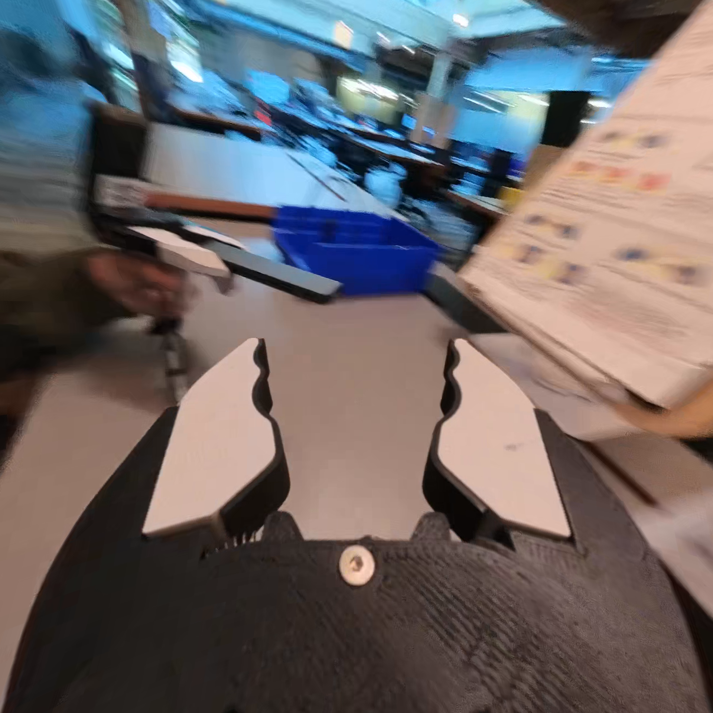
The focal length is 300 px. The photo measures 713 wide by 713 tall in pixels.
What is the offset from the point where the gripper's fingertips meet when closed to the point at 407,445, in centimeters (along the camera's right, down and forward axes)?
(5.7, 10.7, 18.6)

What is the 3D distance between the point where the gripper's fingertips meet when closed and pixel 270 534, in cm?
9.8

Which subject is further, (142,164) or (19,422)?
(19,422)

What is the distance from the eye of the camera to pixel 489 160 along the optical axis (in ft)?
13.121

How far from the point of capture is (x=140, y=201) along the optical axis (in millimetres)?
308

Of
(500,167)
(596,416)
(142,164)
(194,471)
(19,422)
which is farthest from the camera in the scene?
(500,167)

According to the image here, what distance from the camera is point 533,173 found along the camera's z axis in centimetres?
175.2

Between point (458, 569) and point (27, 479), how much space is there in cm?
33.4

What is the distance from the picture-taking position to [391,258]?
0.551 metres

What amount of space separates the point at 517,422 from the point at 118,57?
6.186 meters

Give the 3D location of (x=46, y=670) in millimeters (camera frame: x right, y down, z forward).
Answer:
(-44, 44, 42)

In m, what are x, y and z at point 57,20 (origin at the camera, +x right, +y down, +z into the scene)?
(-3.910, -4.390, 3.910)

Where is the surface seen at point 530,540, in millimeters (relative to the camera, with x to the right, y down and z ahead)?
(33, 35, 58)

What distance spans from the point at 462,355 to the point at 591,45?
7943 mm

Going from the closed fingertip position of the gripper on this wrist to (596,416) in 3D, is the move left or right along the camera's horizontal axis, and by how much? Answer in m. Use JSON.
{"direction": "right", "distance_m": 0.348}

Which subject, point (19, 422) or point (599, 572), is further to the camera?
point (19, 422)

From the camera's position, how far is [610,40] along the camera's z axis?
4849 millimetres

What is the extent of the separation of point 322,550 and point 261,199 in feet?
2.994

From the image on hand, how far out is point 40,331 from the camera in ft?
0.993

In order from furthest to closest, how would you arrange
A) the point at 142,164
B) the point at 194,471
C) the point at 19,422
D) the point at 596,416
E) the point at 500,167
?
the point at 500,167
the point at 596,416
the point at 19,422
the point at 142,164
the point at 194,471

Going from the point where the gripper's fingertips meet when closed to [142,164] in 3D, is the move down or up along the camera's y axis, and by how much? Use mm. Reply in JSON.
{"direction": "up", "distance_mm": 175}

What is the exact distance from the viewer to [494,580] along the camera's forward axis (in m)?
0.048

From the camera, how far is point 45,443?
256 mm

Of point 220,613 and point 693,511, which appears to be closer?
point 220,613

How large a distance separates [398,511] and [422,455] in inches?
2.83

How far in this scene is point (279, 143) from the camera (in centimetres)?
470.6

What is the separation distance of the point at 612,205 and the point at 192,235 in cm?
48.3
